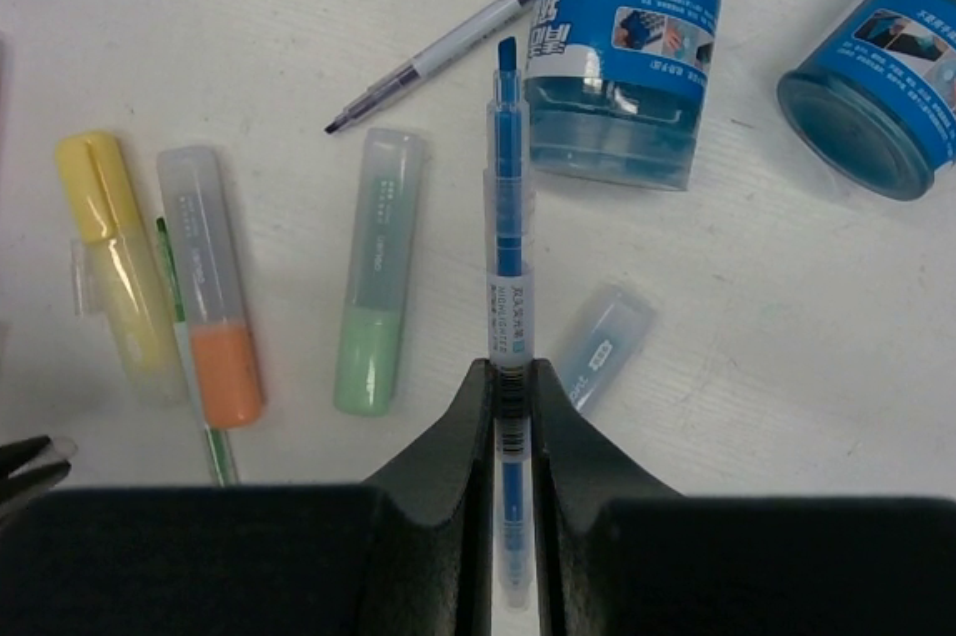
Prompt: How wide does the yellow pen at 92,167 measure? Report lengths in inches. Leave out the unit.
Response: 1.0

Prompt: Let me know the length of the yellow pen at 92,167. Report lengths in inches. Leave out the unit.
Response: 4.6

